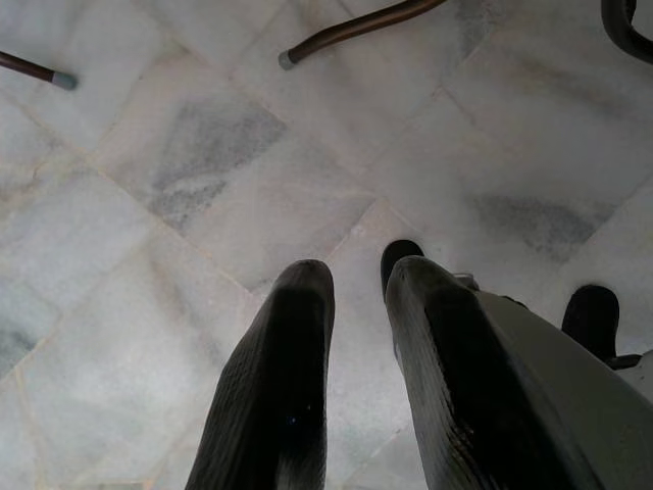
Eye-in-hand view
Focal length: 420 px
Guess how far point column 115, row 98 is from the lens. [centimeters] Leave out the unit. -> 70.3
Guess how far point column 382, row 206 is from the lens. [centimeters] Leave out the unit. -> 66.1
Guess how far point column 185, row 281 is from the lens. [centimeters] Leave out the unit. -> 68.7
